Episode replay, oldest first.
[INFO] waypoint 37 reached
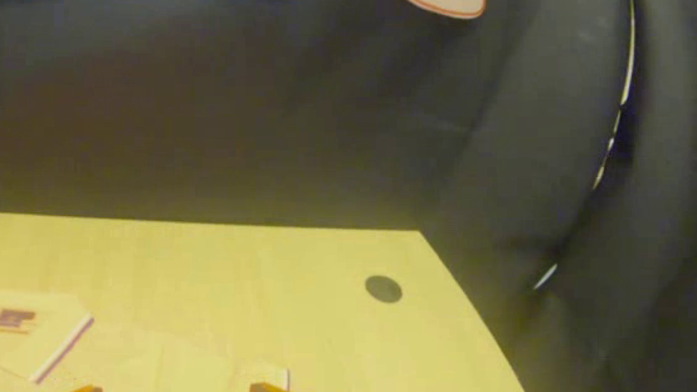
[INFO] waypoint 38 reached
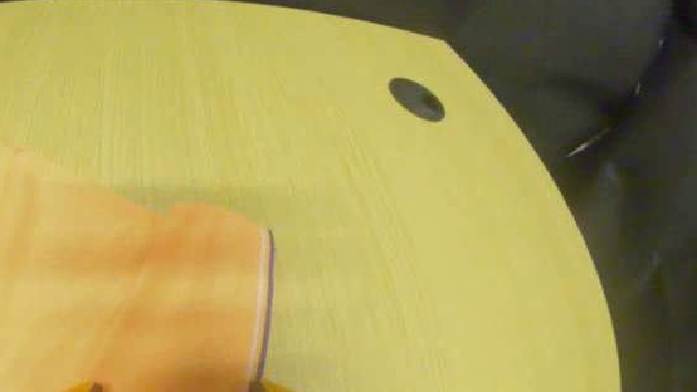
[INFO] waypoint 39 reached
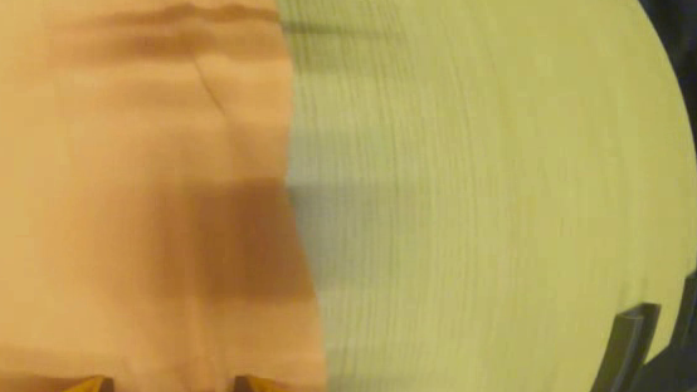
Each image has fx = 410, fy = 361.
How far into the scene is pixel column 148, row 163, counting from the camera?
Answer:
Pixel column 148, row 163 has a depth from the camera of 0.115 m.
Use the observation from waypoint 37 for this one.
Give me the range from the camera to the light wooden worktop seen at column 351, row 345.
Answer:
Relative to the camera, the light wooden worktop seen at column 351, row 345 sits at a depth of 0.435 m.
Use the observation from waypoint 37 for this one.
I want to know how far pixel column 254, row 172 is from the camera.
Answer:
Pixel column 254, row 172 sits 0.557 m from the camera.
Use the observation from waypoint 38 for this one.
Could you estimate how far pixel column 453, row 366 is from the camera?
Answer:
Pixel column 453, row 366 lies at roughly 0.199 m from the camera.
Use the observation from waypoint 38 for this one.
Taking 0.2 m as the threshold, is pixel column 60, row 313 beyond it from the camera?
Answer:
no
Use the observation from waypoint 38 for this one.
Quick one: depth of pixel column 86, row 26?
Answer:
The camera is separated from pixel column 86, row 26 by 0.254 m.
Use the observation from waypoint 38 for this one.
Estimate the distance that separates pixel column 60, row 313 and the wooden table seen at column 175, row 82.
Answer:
From pixel column 60, row 313 to the wooden table seen at column 175, row 82 it is 0.190 m.
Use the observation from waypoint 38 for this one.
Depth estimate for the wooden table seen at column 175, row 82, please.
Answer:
The wooden table seen at column 175, row 82 has a depth from the camera of 0.247 m.
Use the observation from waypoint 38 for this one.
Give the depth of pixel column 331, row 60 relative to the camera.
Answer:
Seen from the camera, pixel column 331, row 60 lies at a depth of 0.344 m.
